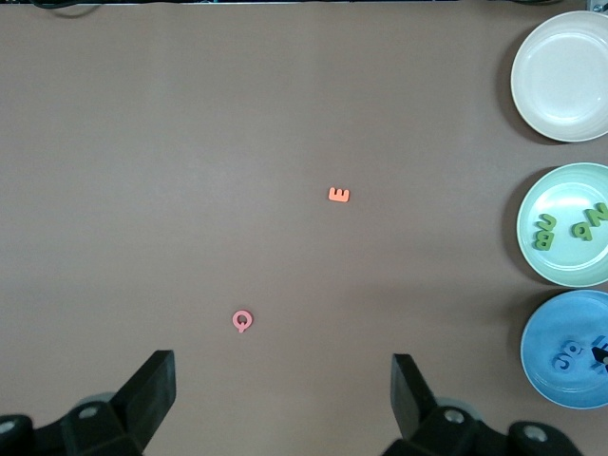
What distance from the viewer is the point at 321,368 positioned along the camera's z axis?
63.7cm

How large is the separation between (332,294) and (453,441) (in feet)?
1.76

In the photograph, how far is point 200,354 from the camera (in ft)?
2.12

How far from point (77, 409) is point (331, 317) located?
546 millimetres

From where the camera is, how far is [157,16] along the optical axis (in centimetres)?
61.3

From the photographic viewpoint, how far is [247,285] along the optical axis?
63.4 centimetres

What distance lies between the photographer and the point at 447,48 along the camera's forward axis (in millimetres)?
596

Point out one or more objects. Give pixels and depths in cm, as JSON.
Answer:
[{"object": "orange letter", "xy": [339, 195], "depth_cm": 61.2}, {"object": "pink letter", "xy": [242, 322], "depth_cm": 63.6}]

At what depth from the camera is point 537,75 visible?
588 mm

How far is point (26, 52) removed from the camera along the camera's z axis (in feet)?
2.05

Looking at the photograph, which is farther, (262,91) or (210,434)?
(210,434)

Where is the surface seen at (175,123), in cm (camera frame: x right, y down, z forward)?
(-22.3, -18.3, 62.2)

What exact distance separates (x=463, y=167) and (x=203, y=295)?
489 millimetres

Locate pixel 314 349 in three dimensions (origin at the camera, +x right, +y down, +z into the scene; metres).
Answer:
(0.014, 0.202, 0.636)

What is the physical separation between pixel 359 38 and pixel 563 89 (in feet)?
1.11

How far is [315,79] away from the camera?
60.8 cm

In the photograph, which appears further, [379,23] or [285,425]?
[285,425]
